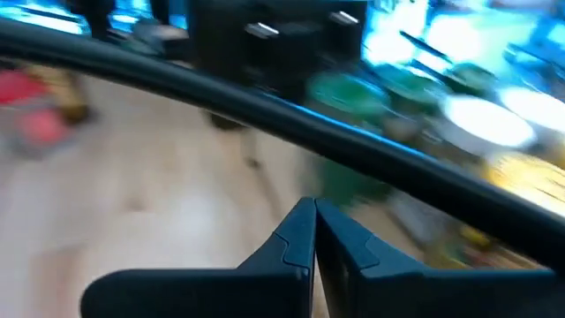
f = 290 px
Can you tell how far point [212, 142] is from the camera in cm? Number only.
36.8
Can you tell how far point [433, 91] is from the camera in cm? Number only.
18.7
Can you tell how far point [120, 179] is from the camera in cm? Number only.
31.3
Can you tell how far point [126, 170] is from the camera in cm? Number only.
32.4
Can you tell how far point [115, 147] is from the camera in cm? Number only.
35.1
